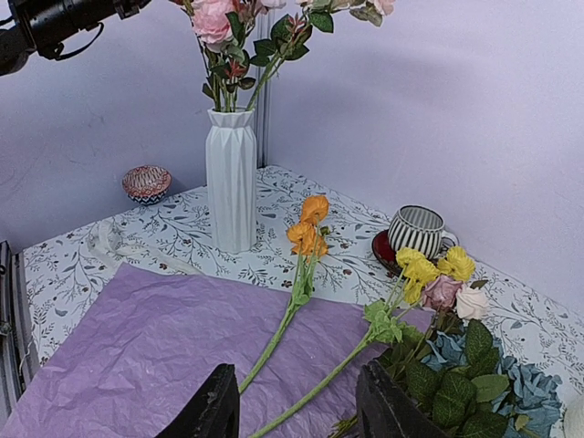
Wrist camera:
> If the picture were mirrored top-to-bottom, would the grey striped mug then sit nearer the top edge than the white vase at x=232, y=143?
yes
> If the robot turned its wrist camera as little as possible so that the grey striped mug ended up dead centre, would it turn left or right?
right
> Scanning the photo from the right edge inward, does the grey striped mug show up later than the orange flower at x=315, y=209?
no
